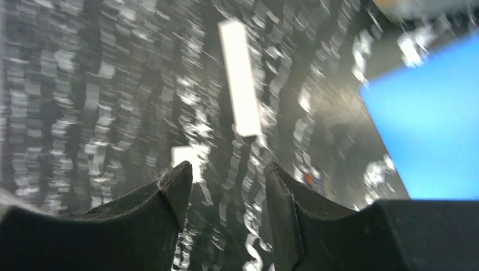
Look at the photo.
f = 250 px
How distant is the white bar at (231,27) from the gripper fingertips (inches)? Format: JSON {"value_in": 9.6}
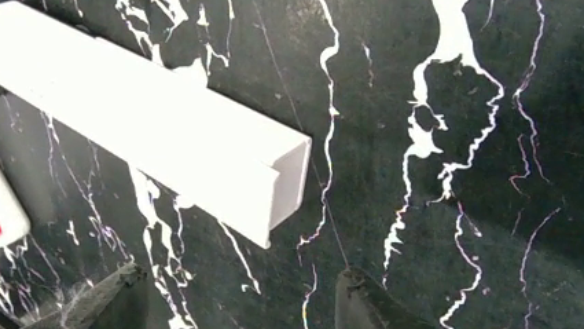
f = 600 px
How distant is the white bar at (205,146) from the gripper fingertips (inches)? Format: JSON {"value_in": 2.2}
